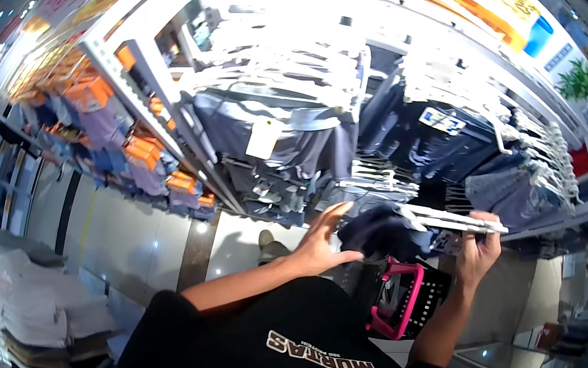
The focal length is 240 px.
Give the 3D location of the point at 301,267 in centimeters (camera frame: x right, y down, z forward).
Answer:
(1.3, 14.5, 39.2)

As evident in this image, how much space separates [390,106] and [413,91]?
3.34 inches

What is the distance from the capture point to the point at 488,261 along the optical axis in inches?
9.96

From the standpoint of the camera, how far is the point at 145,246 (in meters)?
1.617

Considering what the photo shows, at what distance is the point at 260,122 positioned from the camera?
0.406 meters

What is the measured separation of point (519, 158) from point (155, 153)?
3.212ft

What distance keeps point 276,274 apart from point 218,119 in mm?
305

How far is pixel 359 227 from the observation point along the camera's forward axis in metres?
0.383

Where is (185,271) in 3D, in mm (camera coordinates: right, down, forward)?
(-820, 641, 1535)

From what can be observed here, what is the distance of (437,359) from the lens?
0.292m

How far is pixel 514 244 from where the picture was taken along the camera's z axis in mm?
1661

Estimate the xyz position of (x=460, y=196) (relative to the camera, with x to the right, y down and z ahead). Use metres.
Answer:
(0.651, 0.037, 0.749)

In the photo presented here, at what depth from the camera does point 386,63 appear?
1.549ft

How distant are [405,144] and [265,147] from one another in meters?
0.346

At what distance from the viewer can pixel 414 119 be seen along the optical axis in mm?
442

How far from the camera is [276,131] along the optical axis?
16.53 inches
